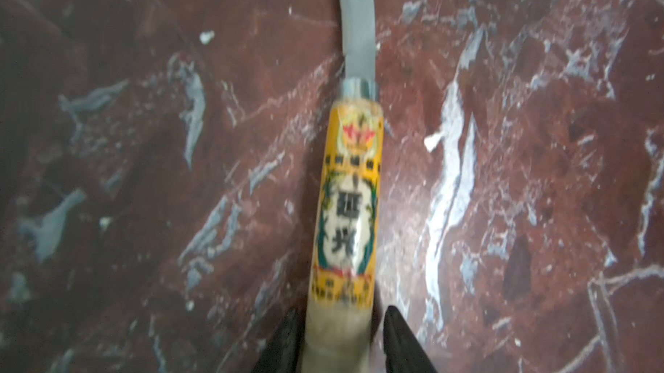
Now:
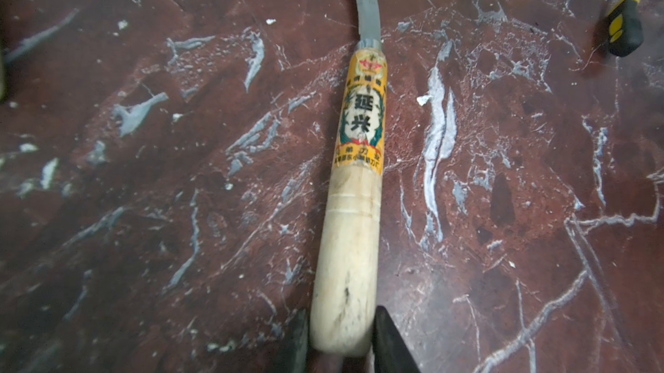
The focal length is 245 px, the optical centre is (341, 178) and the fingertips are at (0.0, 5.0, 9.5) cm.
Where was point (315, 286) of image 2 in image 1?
out of view
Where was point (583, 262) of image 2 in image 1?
[598, 327]
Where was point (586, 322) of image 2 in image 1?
out of view
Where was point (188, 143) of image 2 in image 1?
[128, 257]
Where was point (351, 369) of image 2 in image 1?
out of view
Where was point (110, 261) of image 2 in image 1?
out of view
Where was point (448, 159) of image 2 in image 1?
[459, 226]
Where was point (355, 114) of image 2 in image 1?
[337, 225]
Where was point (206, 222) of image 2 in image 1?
[172, 351]
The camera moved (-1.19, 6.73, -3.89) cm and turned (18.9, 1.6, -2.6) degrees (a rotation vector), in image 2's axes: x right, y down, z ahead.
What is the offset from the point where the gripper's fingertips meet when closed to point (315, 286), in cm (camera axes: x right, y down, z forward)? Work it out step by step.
In image 1: out of view, so can't triangulate
Depth by eye ≈ 9.1 cm
Right of the camera ≈ -1.0 cm
Down from the camera ≈ 3.7 cm
Offset = (right, down, depth) - fingertips = (-1.0, 3.7, 9.1) - (0.0, 5.0, 9.5) = (-1.0, -1.3, -0.4) cm
If I closed now, would that point be between the fingertips? maybe
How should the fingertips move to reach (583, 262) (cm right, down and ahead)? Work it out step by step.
In image 1: (598, 327)
Lens distortion: small
Corrected for the turn = (598, 327) rotated by (-18.9, -1.6, 2.6) degrees = (656, 480)
Parallax in y = 480 - 262 = 218 px
Pixels from centre = 480 - 178 = 302 px
Depth = (focal length * move down - pixels from centre * move ahead) / parallax = (245 * 6.73 - 302 * (-3.89)) / 218 = (1648.85 - (-1174.78)) / 218 = 2823.63 / 218 = 13.0 cm
Right of the camera ≈ 12.9 cm
Down from the camera ≈ 4.1 cm
Offset = (right, down, depth) - fingertips = (12.9, 4.1, 13.0) - (0.0, 5.0, 9.5) = (12.9, -0.9, 3.5) cm
If I closed now, would that point be between the fingertips? no
